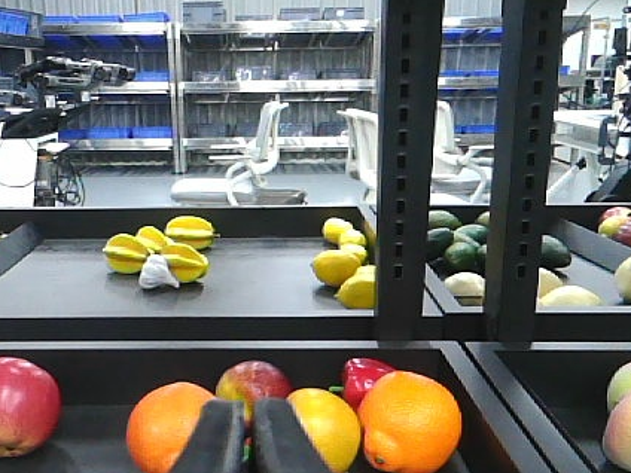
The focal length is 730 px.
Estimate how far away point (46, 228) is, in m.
1.608
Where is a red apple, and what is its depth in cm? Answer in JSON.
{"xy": [250, 381], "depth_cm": 74.2}
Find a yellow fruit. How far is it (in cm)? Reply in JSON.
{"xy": [335, 264], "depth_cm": 122.2}
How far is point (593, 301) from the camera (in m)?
0.956
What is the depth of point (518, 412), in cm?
65.6
